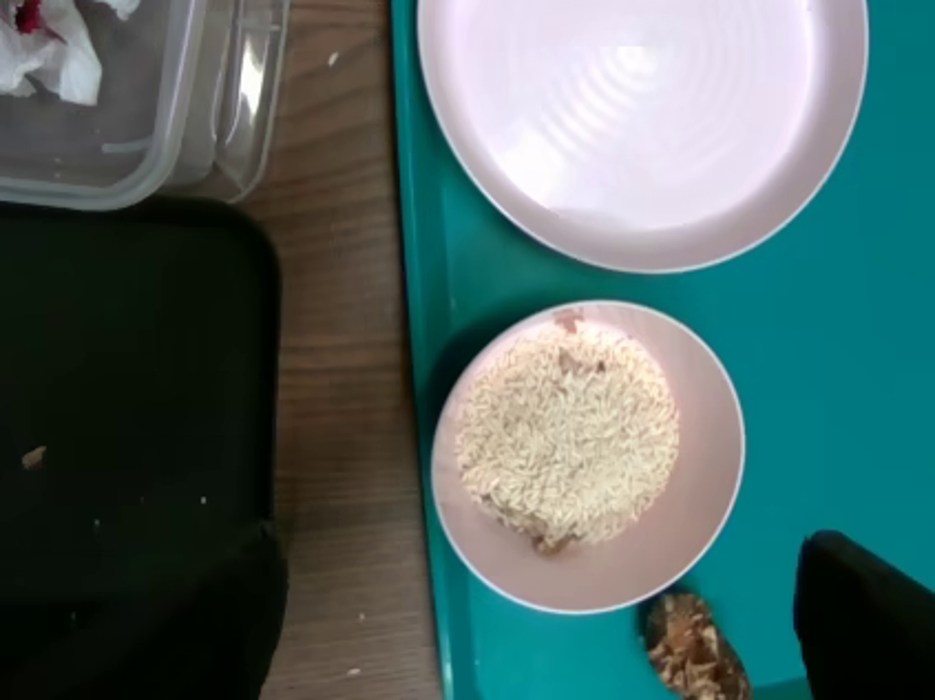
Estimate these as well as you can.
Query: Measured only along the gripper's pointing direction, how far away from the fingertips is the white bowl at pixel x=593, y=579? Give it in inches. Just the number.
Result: 5.5
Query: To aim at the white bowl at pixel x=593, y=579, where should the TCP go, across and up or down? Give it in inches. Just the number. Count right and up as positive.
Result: 0.8, -6.1
